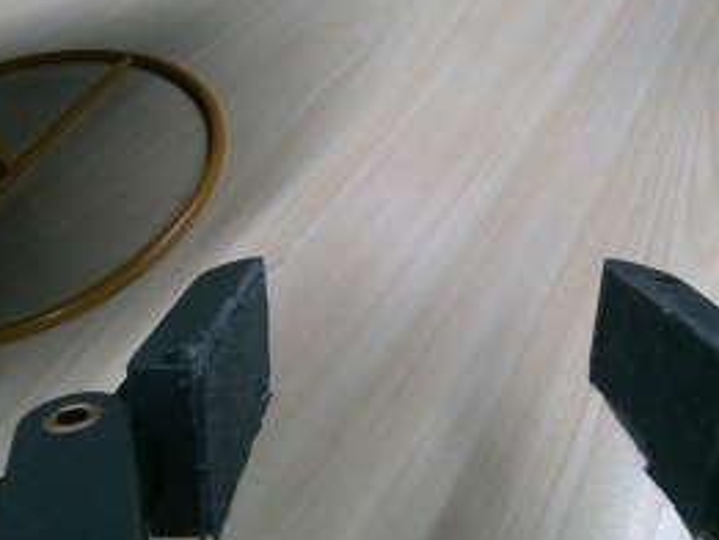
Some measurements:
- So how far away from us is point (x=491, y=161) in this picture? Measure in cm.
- 22.1 cm
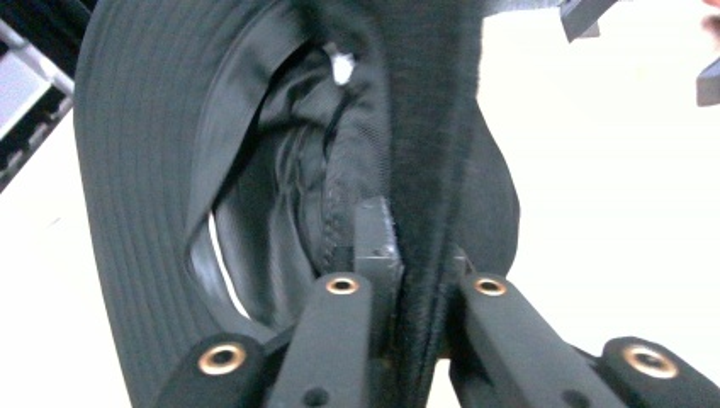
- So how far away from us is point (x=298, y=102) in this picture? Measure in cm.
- 21.8 cm
